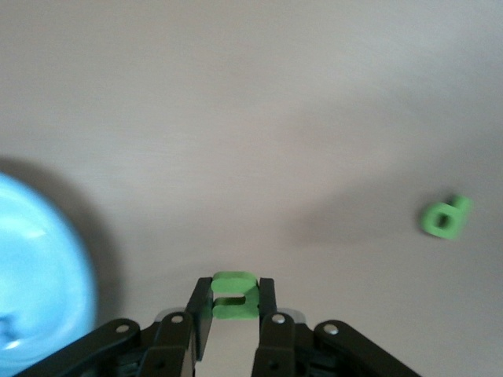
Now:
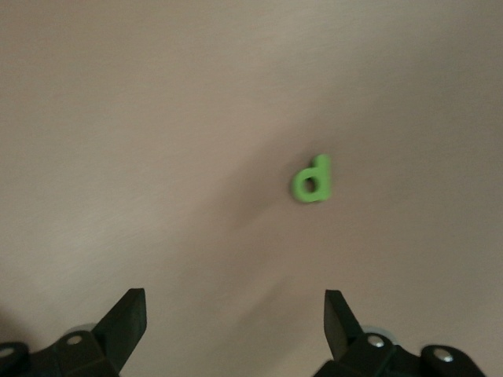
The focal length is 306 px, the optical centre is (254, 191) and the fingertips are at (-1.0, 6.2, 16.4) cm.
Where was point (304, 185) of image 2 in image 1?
[436, 218]
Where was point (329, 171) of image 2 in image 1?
[465, 215]
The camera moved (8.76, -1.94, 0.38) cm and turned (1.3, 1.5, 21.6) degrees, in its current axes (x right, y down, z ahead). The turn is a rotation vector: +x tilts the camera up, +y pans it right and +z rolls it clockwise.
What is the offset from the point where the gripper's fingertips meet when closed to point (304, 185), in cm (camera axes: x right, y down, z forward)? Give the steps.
Same point in image 1: (436, 218)
Lens distortion: small
Without the rotation = (436, 218) rotated by (-1.3, -1.5, -21.6) degrees = (424, 158)
Shift in x = 424 − 304 = 120 px
Pixels from centre = 424 − 254 = 170 px
Depth = (focal length × move right − pixels from centre × move ahead) ÷ shift = (306 × 8.76 − 170 × 0.38) ÷ 120 = (2680.56 − 64.6) ÷ 120 = 2615.96 ÷ 120 = 21.8 cm
Right of the camera = (x − centre x) × depth ÷ focal length = (304 − 254) × 21.8 ÷ 306 = 3.6 cm
Down from the camera = (y − centre y) × depth ÷ focal length = (185 − 191) × 21.8 ÷ 306 = -0.4 cm
From the fingertips = (right, down, depth) − fingertips = (3.6, -0.4, 21.8) − (-1.0, 6.2, 16.4) = (4.6, -6.6, 5.4) cm
Between the fingers? no
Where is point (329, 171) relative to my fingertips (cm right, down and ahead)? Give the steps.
Same point in image 1: (465, 215)
Lens distortion: small
Without the rotation = (465, 215) rotated by (-1.3, -1.5, -21.6) degrees = (449, 145)
Shift in x = 449 − 329 = 120 px
Pixels from centre = 449 − 254 = 195 px
Depth = (focal length × move right − pixels from centre × move ahead) ÷ shift = (306 × 8.76 − 195 × 0.38) ÷ 120 = (2680.56 − 74.1) ÷ 120 = 2606.46 ÷ 120 = 21.7 cm
Right of the camera = (x − centre x) × depth ÷ focal length = (329 − 254) × 21.7 ÷ 306 = 5.3 cm
Down from the camera = (y − centre y) × depth ÷ focal length = (171 − 191) × 21.7 ÷ 306 = -1.4 cm
From the fingertips = (right, down, depth) − fingertips = (5.3, -1.4, 21.7) − (-1.0, 6.2, 16.4) = (6.3, -7.6, 5.3) cm
Between the fingers? no
